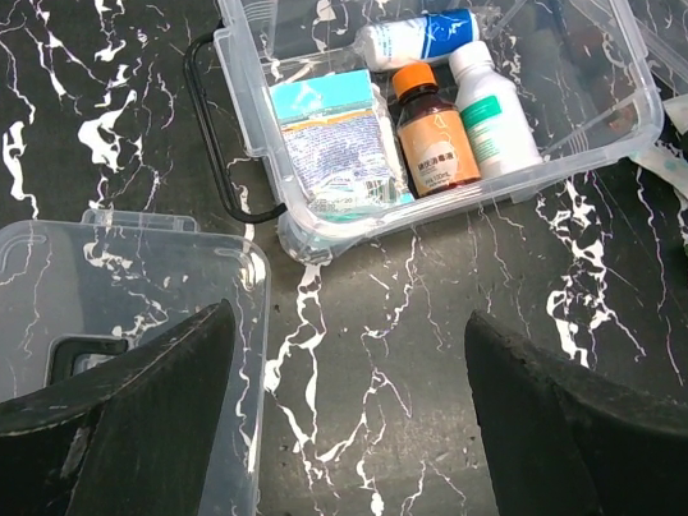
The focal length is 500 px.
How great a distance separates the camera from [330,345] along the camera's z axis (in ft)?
1.12

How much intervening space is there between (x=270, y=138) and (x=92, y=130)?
171 mm

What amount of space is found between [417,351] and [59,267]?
241 mm

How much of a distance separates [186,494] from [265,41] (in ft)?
1.01

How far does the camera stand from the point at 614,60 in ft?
0.94

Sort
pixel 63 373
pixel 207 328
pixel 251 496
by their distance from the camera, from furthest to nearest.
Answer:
pixel 251 496, pixel 63 373, pixel 207 328

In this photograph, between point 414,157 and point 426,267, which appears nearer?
point 414,157

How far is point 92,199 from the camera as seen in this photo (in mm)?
328

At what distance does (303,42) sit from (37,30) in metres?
0.18

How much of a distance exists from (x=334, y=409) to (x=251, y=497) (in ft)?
0.25

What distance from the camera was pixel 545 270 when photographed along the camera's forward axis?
377 millimetres

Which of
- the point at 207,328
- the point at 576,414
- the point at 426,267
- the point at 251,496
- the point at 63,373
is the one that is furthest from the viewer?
the point at 426,267

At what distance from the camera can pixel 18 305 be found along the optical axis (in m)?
0.31

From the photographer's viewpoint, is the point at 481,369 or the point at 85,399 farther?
the point at 481,369

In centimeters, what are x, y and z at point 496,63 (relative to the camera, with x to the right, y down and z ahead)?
(12.2, -15.6, 39.6)

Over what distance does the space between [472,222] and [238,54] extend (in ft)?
0.69

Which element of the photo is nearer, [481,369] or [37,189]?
[481,369]

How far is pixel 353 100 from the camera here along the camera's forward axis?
324 mm

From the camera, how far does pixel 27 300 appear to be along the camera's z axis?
0.31 m

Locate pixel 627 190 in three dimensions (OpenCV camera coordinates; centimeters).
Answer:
(23.0, -5.4, 39.9)

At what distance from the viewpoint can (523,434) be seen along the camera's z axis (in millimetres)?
96

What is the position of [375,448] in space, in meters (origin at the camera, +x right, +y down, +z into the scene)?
(0.021, 0.128, 0.336)

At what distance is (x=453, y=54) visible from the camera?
0.36 metres
